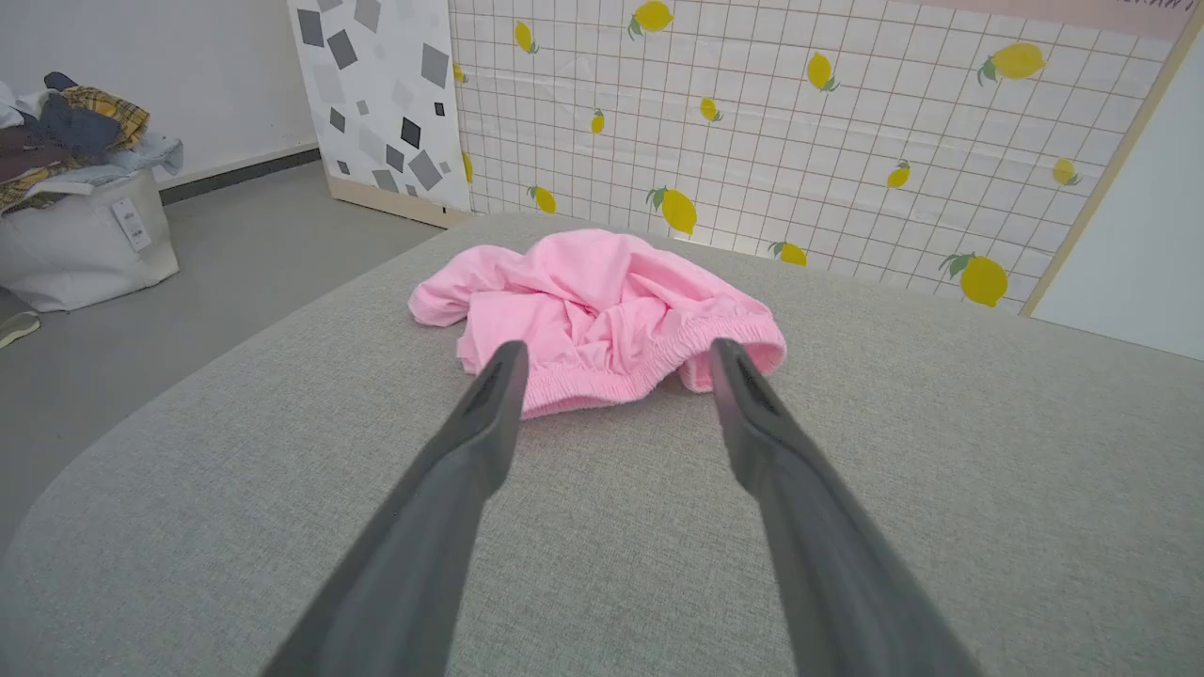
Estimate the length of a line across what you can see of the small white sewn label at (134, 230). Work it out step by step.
Physical size ≈ 10.0 cm
Opposite edges: (118, 200), (144, 247)
Apparent size = sqrt((144 - 118)^2 + (247 - 200)^2) = 54 px
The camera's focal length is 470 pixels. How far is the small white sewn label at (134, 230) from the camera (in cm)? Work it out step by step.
Depth = focal length * physical size / apparent size = 470 * 10.0 / 54 = 87.0 cm
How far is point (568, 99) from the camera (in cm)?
91.5
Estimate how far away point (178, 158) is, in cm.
100.1
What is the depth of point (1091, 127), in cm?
61.3
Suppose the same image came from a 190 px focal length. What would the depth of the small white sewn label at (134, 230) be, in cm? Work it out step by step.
Depth = focal length * physical size / apparent size = 190 * 10.0 / 54 = 35.2 cm
